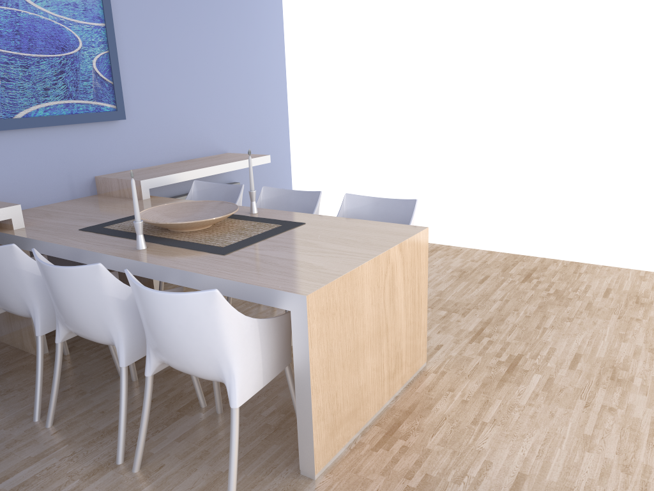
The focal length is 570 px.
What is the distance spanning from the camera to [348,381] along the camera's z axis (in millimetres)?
2183

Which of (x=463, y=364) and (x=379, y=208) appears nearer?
(x=463, y=364)

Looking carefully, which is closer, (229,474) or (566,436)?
(229,474)

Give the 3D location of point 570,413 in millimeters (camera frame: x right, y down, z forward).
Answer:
(1035, 714, 2413)

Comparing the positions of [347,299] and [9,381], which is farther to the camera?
[9,381]

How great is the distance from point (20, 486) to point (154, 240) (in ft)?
3.59

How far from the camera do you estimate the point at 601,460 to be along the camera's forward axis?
83.1 inches

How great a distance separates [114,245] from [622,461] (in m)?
2.26

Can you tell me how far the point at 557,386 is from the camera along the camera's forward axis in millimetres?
2622

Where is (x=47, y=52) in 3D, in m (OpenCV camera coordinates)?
(-1.65, -1.14, 3.34)

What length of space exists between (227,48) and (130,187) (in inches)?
66.7

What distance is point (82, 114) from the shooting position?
357 centimetres

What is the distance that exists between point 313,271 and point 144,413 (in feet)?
2.73

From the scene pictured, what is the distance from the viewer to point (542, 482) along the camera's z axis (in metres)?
2.01

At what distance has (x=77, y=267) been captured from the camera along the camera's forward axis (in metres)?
2.06

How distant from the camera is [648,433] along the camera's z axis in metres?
2.26

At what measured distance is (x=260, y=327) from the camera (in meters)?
1.94

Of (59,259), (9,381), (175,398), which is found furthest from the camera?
(59,259)

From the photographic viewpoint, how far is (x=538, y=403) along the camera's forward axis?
249 centimetres

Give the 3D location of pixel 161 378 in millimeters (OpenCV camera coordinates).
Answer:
(-823, 664, 2824)

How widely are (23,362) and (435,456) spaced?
7.33 ft

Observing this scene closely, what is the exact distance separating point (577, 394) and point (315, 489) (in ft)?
4.27

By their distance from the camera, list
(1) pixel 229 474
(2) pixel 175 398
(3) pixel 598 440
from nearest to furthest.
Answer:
(1) pixel 229 474
(3) pixel 598 440
(2) pixel 175 398
